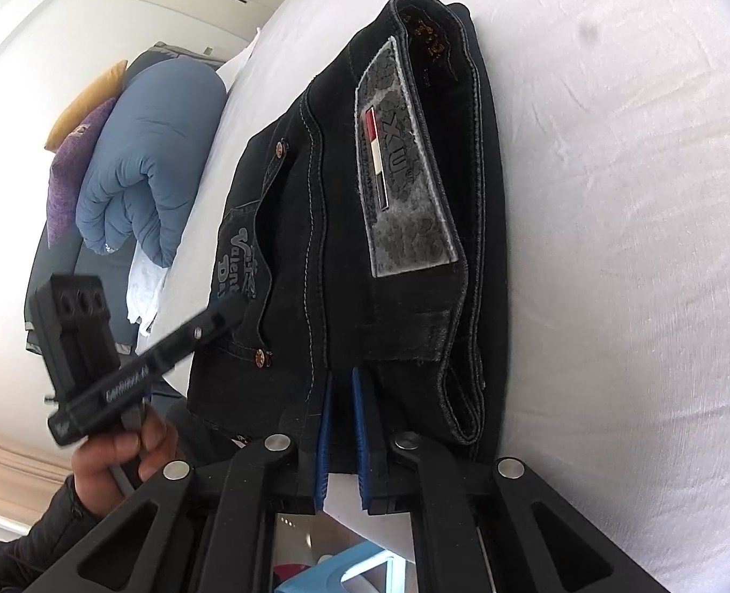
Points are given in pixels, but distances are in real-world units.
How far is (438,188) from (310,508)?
0.097m

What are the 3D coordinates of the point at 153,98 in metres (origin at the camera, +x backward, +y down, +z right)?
(-0.729, -0.615, -0.649)

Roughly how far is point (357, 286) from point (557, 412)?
93mm

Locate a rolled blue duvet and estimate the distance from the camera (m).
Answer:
(151, 161), 0.676 m

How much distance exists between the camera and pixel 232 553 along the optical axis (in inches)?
1.70

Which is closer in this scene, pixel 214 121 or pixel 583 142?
pixel 583 142

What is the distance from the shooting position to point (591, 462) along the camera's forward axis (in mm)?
70

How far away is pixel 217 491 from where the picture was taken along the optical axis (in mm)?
63

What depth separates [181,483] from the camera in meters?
0.059

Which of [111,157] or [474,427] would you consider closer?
[474,427]

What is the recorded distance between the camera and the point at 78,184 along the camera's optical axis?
2.397ft

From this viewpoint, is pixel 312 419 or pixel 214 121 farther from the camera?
pixel 214 121

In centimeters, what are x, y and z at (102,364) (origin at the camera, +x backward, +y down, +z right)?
(-17.7, 5.0, -18.5)

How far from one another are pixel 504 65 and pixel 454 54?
2.9cm

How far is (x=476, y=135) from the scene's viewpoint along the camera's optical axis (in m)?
0.109

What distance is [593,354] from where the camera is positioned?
7.9cm

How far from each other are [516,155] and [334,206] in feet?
0.292

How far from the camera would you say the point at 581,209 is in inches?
3.52
